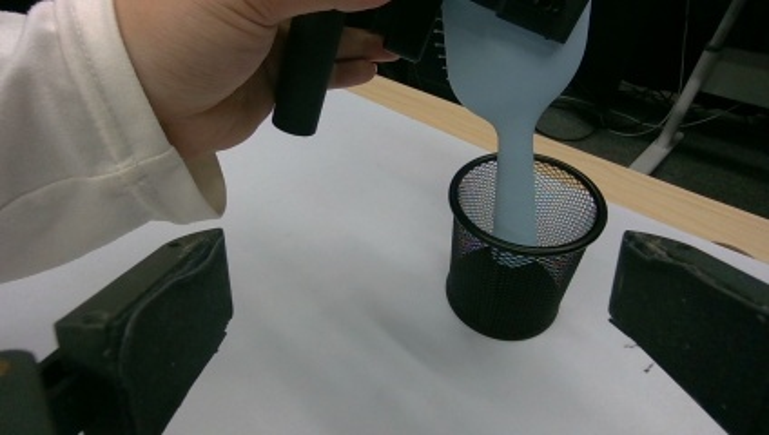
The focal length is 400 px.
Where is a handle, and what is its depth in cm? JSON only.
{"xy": [316, 28], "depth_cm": 17.4}
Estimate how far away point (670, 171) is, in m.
1.424
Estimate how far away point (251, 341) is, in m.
0.281
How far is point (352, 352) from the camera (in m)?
0.271
